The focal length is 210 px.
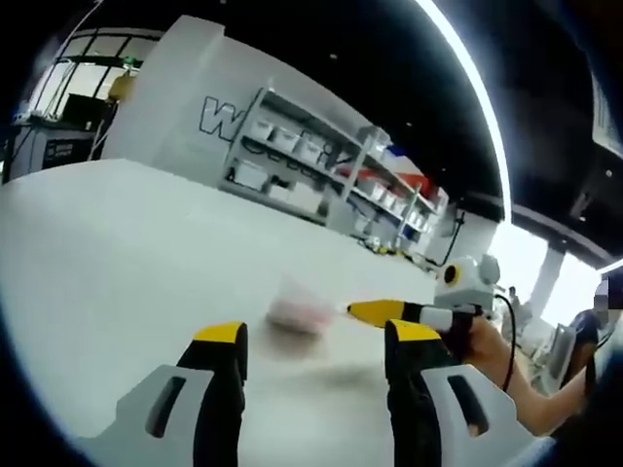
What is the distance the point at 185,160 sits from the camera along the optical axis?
81.78 inches

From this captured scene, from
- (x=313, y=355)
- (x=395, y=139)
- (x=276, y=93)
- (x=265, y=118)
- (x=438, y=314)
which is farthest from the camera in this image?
(x=395, y=139)

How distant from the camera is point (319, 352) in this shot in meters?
0.210

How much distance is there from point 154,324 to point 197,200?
1.816 feet

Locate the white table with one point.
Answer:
(117, 243)

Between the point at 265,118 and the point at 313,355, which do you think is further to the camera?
the point at 265,118

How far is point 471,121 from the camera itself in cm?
212.7

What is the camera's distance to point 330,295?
38.0 centimetres

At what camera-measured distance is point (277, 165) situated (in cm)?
276.5

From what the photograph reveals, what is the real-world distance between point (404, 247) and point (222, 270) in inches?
171.65

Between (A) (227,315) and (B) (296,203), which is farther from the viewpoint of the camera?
(B) (296,203)

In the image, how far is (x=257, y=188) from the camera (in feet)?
7.888

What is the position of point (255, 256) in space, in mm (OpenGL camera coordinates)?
(-121, -43, -405)

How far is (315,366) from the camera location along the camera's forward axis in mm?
186

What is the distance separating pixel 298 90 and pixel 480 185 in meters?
4.456

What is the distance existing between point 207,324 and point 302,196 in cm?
246.5

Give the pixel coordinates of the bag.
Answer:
(299,311)

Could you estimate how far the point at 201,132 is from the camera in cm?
205.5

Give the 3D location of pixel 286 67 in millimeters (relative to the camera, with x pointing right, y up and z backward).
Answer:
(-414, 2396, -2213)
